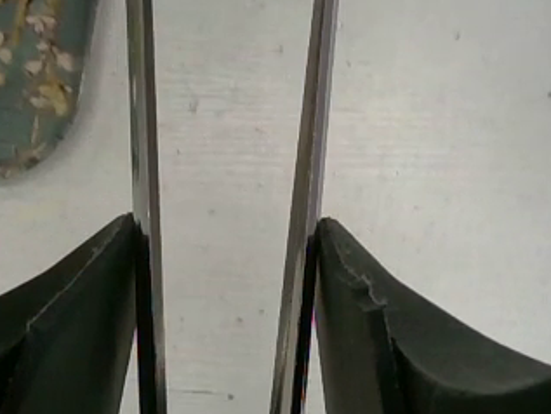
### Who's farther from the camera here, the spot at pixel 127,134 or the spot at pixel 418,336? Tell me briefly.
I think the spot at pixel 127,134.

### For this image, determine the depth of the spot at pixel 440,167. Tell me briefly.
Maybe 12.3 in.

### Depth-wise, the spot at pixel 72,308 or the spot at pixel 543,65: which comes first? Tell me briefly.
I'd say the spot at pixel 72,308.

